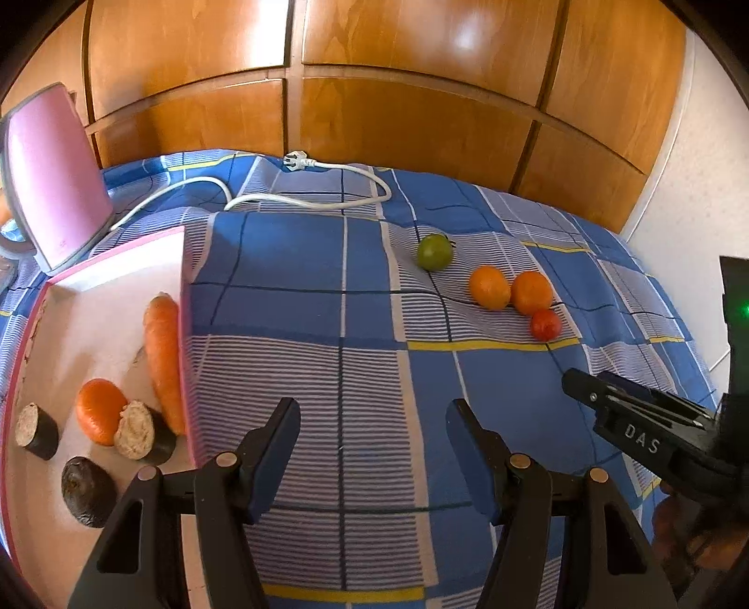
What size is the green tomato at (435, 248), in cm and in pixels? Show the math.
Real size: about 3.2 cm
Opposite edges: (435, 234), (435, 271)
Size in the image = 271 - 234 = 37 px
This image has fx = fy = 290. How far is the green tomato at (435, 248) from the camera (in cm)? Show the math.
Depth = focal length * real size / size in the image = 290 * 3.2 / 37 = 25.1 cm
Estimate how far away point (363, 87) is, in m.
0.297
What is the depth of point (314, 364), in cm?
17.6
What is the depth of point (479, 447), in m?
0.078
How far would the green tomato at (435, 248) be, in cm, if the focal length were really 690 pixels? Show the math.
Depth = focal length * real size / size in the image = 690 * 3.2 / 37 = 59.7 cm
